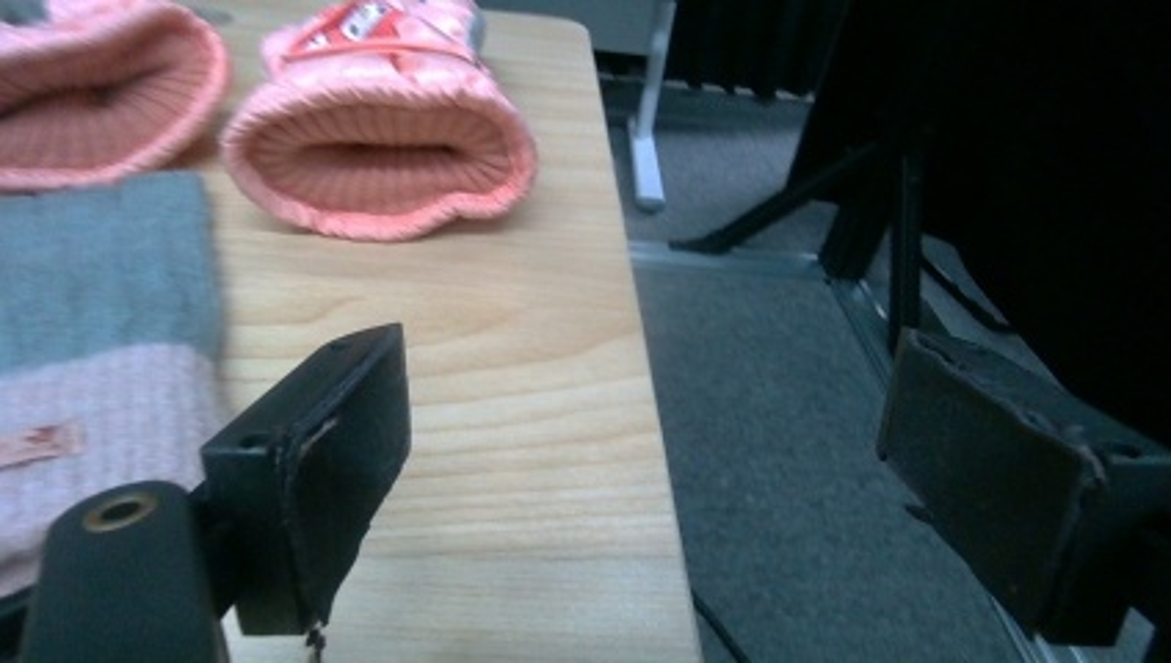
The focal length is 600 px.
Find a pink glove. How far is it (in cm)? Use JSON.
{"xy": [379, 147], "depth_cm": 19.9}
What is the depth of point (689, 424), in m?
0.949
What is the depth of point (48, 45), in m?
0.186
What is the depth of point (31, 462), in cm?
11.3
